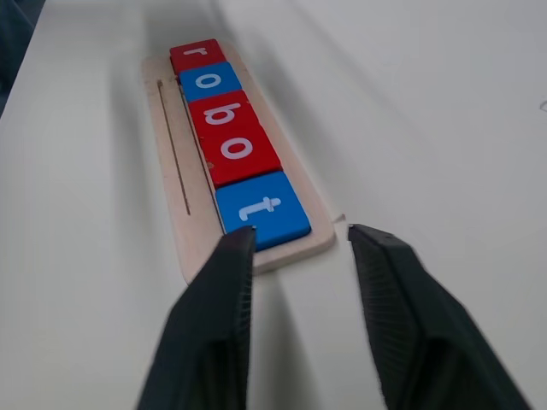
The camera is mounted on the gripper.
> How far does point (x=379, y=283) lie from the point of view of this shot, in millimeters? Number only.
76
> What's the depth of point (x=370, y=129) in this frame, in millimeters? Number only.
168
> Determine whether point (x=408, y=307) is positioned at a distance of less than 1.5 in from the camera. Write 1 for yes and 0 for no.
0
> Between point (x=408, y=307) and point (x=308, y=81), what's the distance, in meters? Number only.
0.162
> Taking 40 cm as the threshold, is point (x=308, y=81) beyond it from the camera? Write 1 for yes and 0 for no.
0
